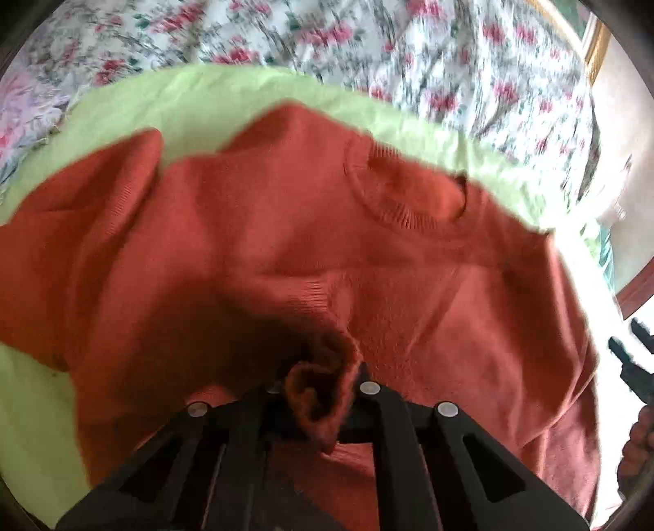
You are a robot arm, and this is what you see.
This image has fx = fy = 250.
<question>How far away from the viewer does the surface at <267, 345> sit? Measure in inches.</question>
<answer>4.5 in.</answer>
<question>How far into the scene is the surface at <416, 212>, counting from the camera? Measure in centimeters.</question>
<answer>19.9 cm.</answer>
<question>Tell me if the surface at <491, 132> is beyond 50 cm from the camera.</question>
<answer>No.</answer>
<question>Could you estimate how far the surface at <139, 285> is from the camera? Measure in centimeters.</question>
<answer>8.8 cm.</answer>
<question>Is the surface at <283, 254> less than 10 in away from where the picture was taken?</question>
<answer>Yes.</answer>
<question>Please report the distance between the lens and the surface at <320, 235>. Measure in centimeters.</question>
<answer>15.9 cm.</answer>
